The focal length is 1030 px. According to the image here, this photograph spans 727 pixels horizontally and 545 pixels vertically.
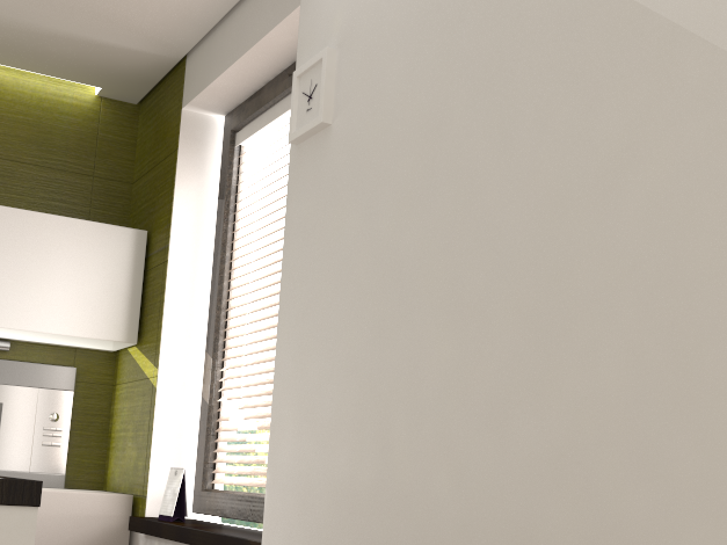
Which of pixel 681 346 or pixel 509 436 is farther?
pixel 509 436

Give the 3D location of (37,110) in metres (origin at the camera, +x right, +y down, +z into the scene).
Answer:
(-1.29, -0.64, 4.06)

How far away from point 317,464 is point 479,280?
2.11ft

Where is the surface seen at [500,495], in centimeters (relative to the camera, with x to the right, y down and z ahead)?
(21, 35, 159)

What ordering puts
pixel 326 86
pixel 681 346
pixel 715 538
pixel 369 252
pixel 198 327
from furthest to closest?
pixel 198 327 → pixel 326 86 → pixel 369 252 → pixel 681 346 → pixel 715 538

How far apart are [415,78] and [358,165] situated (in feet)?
0.81

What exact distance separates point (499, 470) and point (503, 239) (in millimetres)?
373

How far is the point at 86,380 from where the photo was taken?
3989 mm

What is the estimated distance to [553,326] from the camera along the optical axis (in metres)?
1.54

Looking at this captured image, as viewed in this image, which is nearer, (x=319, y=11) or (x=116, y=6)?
(x=319, y=11)

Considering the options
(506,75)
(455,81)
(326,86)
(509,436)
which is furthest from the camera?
(326,86)

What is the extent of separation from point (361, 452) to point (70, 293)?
201 centimetres

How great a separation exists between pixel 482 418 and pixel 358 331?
1.56 ft

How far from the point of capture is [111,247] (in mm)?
3781

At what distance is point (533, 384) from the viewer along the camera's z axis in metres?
1.56

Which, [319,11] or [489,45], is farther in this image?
[319,11]

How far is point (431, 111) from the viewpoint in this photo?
195cm

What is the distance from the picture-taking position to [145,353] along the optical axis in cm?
372

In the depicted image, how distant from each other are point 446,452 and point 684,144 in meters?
0.66

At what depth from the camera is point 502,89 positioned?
1.76m

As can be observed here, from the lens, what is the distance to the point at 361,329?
2.07 meters

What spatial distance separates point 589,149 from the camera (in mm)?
1535

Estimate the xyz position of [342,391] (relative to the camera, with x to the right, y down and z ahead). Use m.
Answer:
(-0.04, 0.24, 2.10)
